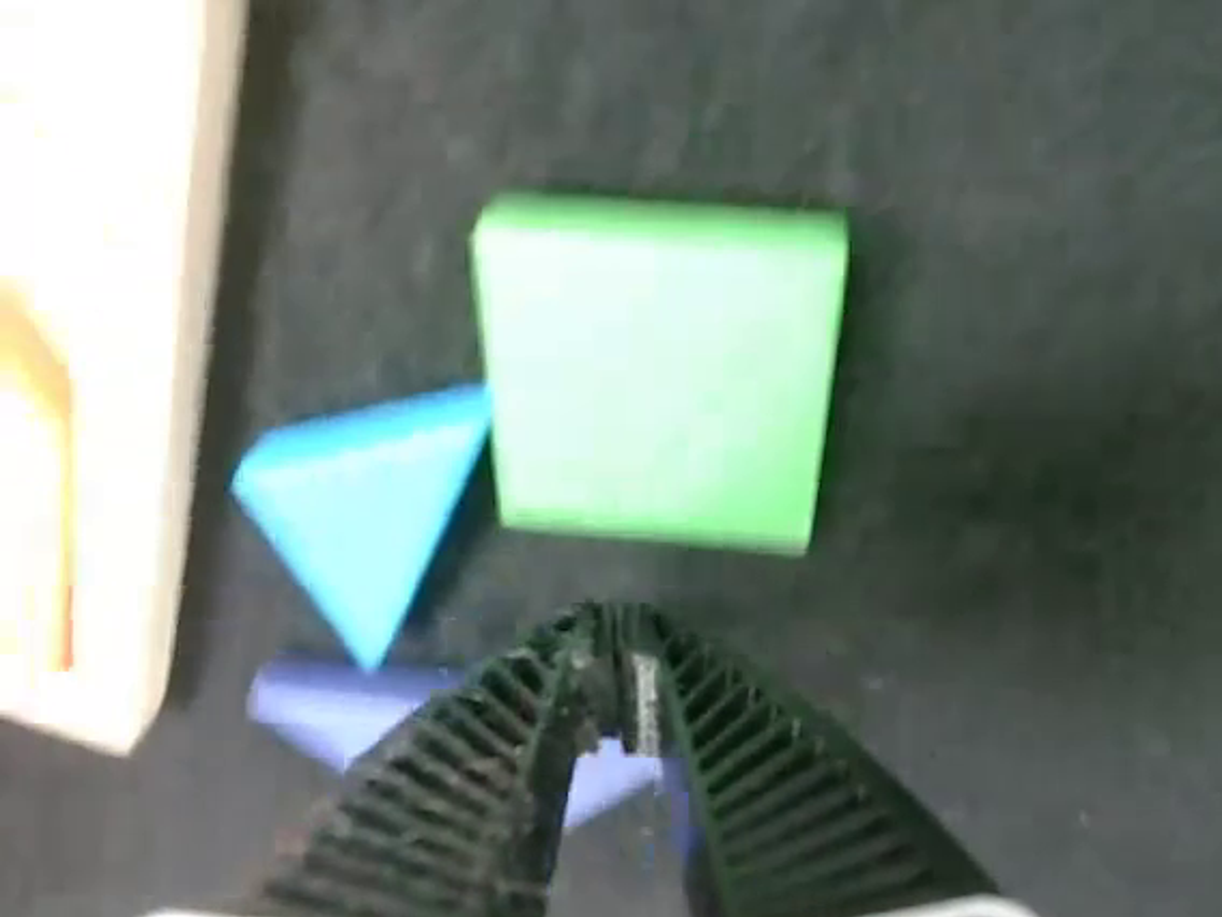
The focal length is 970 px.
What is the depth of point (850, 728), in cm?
14.0
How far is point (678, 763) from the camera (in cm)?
10.3
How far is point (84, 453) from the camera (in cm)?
12.3
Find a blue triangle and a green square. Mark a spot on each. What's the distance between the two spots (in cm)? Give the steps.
Blue triangle: pixel (371, 511), depth ≈ 12.1 cm
Green square: pixel (657, 367), depth ≈ 10.0 cm
Offset across the image ≈ 3.9 cm
Depth offset = 12.1 − 10.0 = 2.1 cm
Straight-line distance = √(offset across the image² + depth offset²) = √(3.9² + 2.1²) = 4.4 cm
